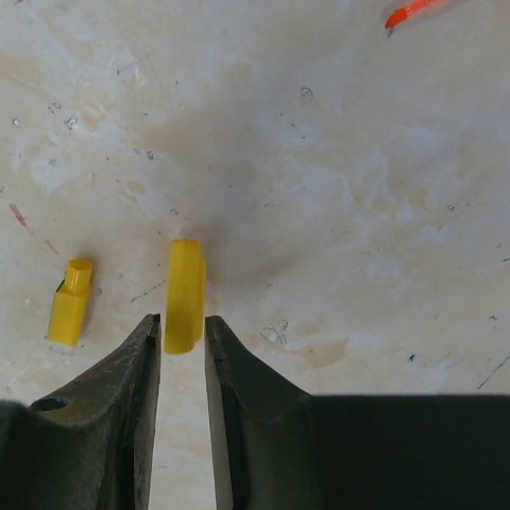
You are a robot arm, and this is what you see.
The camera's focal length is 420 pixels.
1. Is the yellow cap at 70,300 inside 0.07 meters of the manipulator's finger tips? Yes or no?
yes
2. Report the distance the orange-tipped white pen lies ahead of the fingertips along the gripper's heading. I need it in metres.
around 0.047 meters
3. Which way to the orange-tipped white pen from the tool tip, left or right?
right
